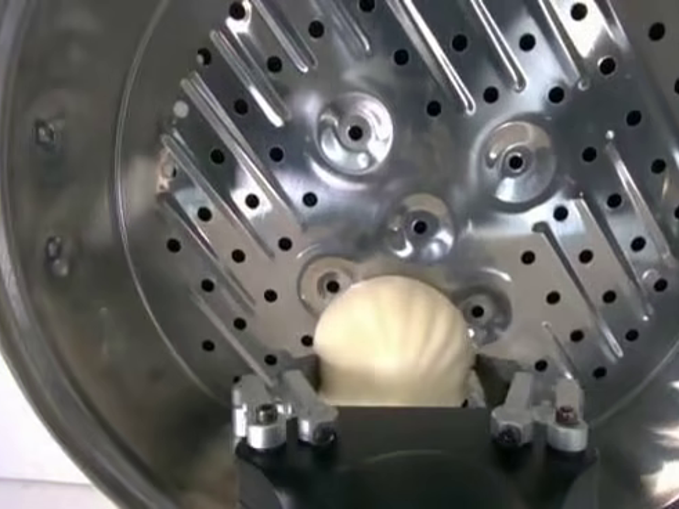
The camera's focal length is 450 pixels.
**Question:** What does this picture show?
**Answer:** A gripper is positioned around a pale, pleated bun-like item over a shiny metal surface with holes and raised ridges, inside a round metal container.

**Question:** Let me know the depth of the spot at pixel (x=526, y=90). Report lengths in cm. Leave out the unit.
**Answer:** 18.8

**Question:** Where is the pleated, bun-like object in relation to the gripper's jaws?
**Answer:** Between the gripper's jaws

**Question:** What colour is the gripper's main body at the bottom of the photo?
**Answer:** The gripper's main body is black.

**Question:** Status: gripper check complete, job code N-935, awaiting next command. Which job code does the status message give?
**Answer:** The job code is N-935.

